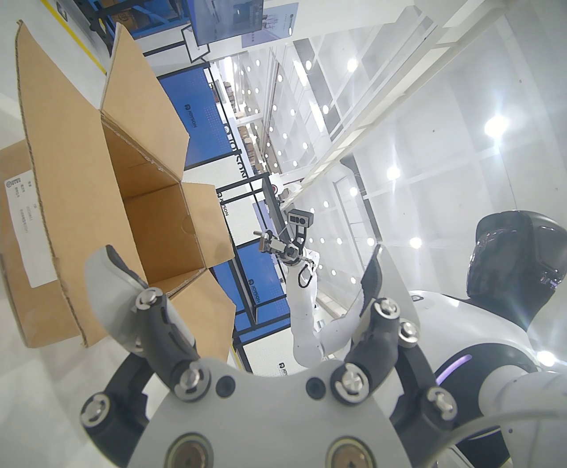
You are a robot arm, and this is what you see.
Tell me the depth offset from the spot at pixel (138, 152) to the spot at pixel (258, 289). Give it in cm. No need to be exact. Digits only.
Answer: 301
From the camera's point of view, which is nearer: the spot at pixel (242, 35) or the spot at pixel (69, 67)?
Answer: spot at pixel (69, 67)
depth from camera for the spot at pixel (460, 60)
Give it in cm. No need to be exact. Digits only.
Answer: 338
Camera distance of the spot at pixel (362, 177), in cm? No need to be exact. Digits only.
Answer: 582
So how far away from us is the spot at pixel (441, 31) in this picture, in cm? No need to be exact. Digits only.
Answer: 299
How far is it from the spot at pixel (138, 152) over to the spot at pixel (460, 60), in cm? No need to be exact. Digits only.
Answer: 560
